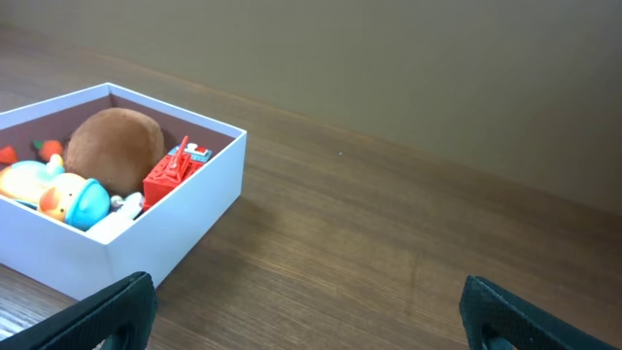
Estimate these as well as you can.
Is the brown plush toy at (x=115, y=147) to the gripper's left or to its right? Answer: Left.
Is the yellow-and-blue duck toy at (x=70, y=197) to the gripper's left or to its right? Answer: Left.
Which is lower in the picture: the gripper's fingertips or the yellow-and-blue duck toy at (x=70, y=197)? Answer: The gripper's fingertips.
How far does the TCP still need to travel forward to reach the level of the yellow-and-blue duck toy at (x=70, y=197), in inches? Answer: 6.7 inches.
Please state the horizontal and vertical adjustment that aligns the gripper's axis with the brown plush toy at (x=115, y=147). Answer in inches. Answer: 7.5 inches to the left, then 1.3 inches down.
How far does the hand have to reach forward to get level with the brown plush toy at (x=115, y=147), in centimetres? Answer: 21.8 centimetres.
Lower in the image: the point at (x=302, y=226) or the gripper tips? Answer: The gripper tips.
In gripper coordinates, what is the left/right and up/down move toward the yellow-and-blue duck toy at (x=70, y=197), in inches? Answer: 8.3 inches to the left, then 2.5 inches down.
